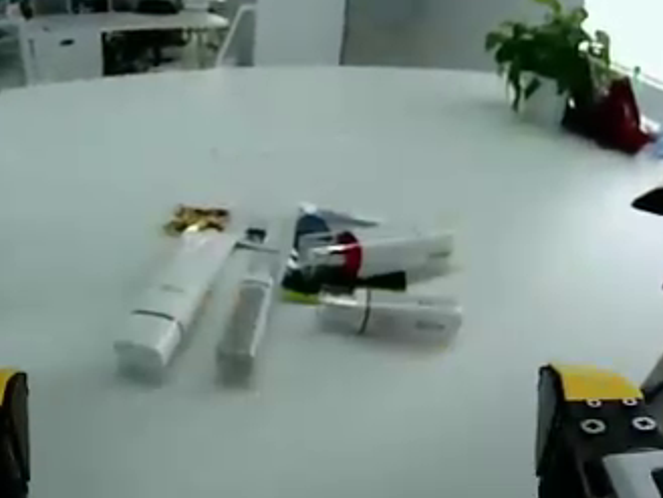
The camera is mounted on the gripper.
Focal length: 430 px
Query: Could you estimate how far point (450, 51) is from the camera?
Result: 9.7 feet.
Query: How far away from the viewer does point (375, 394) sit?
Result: 1.0 feet.
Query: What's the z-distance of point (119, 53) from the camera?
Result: 9.3 feet.
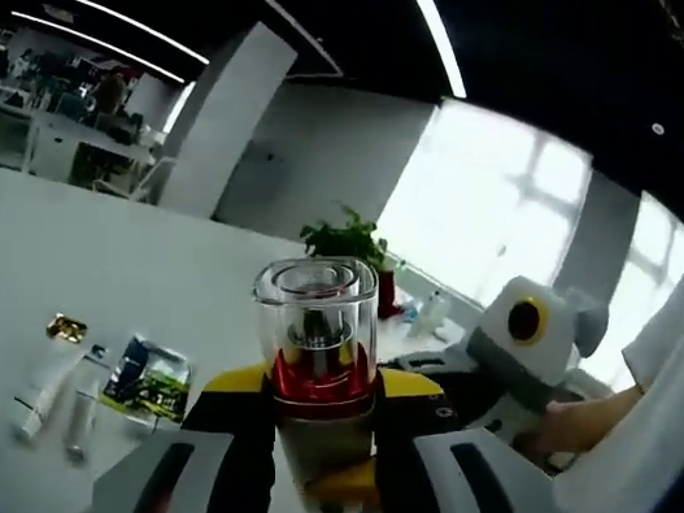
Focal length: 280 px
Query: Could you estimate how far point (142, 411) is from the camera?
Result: 0.8 feet.
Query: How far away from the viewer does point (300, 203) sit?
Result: 10.5 feet.
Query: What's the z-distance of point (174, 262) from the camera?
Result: 2.2 feet.
